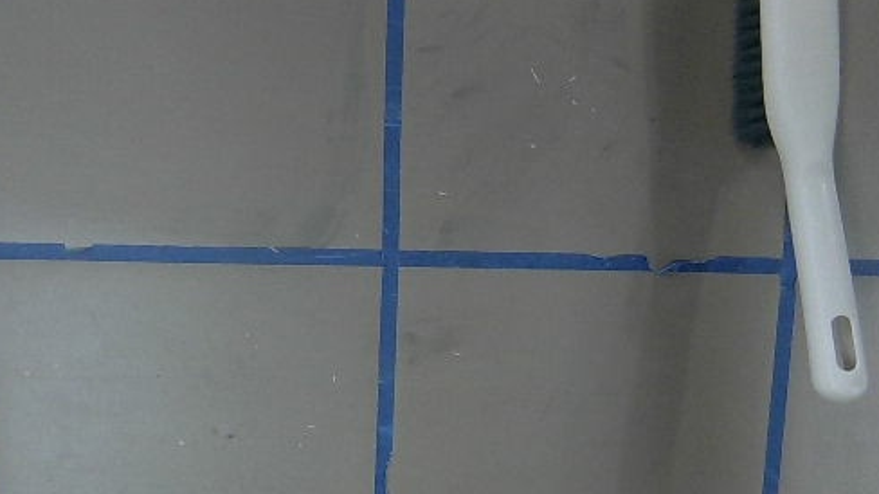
How long is the brush handle @ x=836, y=356 from one end to the other? No need to be exact. Answer: approx. 5 inches
Camera distance of the brush handle @ x=836, y=356? No need to be exact. Answer: approx. 16 inches
